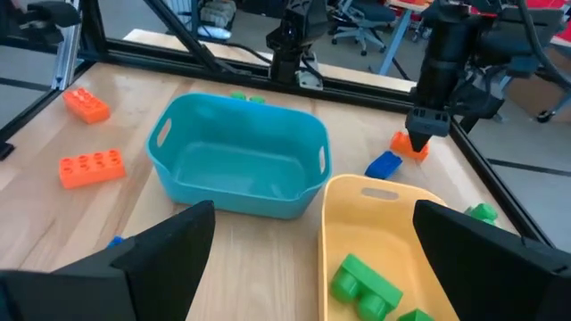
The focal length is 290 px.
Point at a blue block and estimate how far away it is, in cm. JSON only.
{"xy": [384, 166], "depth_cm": 43.8}
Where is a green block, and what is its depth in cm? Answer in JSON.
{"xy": [358, 283], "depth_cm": 27.9}
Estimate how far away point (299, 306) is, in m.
0.279
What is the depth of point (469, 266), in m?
0.078
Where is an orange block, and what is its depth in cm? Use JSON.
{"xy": [87, 168], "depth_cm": 32.5}
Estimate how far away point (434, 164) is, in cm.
50.5
